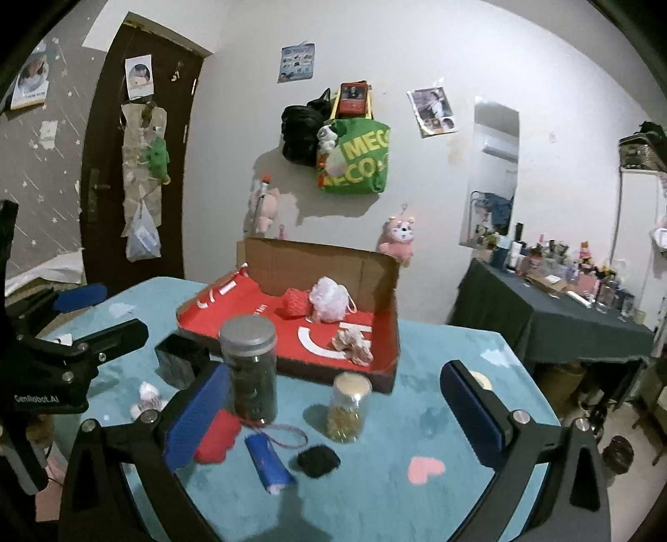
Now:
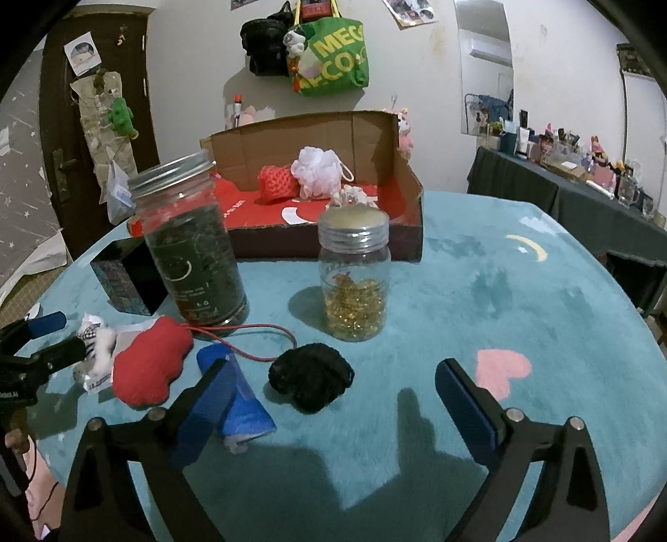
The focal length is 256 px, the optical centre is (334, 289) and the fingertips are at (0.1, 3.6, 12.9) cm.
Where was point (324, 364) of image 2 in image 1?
[327, 457]
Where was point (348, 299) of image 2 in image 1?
[342, 421]
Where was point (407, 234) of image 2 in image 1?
[385, 379]
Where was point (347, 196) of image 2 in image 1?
[349, 337]
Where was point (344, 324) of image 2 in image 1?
[337, 434]
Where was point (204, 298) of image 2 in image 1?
[257, 408]
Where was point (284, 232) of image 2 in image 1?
[305, 366]
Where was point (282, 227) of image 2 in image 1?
[305, 363]
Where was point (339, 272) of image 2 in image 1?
[339, 405]
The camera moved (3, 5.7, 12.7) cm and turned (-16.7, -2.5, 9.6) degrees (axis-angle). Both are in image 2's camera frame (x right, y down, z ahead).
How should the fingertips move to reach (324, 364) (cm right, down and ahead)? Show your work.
Match in image 1: (327, 457)
Lens distortion: too large to triangulate
Depth ≈ 12.1 cm
Right of the camera ≈ -0.5 cm
Down from the camera ≈ 3.7 cm
Offset = (right, down, depth) - fingertips = (-0.5, 3.7, 12.1) - (0.1, 3.6, 12.9) = (-0.6, 0.1, -0.8) cm
Between the fingers? yes
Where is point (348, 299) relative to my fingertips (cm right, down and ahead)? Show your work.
Match in image 1: (342, 421)
Lens distortion: too large to triangulate
Depth ≈ 14.9 cm
Right of the camera = (x - centre x) × depth / focal length = (348 - 334) × 14.9 / 256 = 0.8 cm
Down from the camera = (y - centre y) × depth / focal length = (299 - 289) × 14.9 / 256 = 0.6 cm
Offset = (right, down, depth) - fingertips = (0.8, 0.6, 14.9) - (0.1, 3.6, 12.9) = (0.7, -3.0, 2.0) cm
Between the fingers? no
